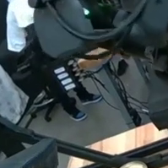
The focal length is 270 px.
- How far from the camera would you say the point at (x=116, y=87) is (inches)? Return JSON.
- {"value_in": 72.2}
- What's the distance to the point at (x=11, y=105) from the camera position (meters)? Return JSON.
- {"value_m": 3.787}
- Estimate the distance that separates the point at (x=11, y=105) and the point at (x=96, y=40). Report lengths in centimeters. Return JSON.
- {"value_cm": 363.1}
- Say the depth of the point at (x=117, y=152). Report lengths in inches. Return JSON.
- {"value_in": 29.3}
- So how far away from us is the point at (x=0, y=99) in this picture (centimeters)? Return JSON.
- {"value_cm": 366.0}
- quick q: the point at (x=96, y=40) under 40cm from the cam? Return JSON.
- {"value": true}
